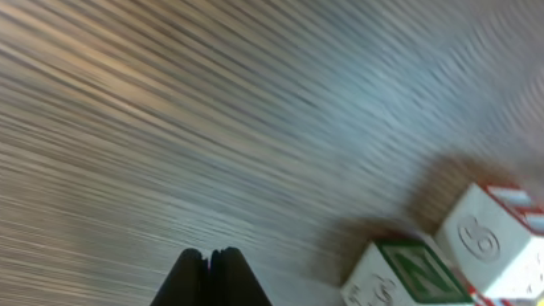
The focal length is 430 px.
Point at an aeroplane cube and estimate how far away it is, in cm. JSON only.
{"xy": [514, 247], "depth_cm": 14.7}
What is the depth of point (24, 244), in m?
0.13
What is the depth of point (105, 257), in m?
0.14
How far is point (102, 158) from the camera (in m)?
0.12
